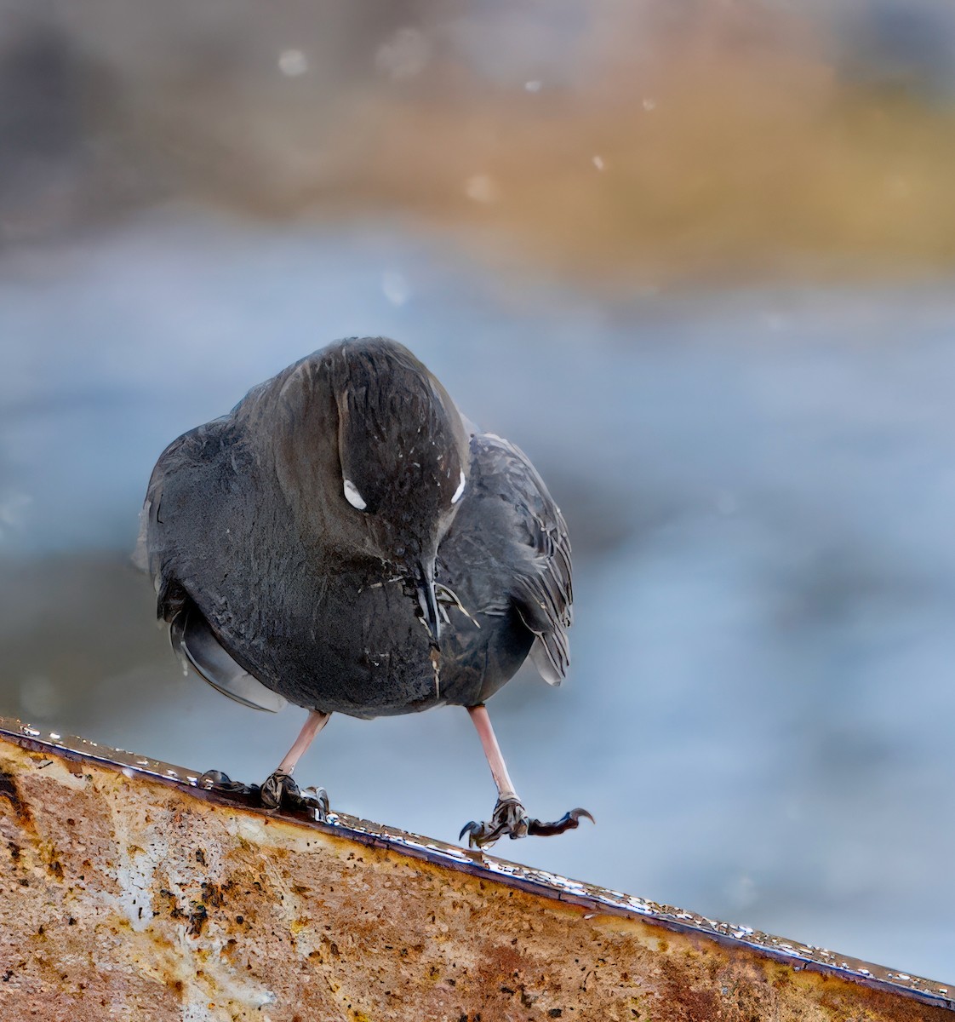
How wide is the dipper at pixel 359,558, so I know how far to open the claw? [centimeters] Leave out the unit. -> 8.8
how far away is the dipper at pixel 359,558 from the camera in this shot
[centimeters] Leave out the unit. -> 31.8
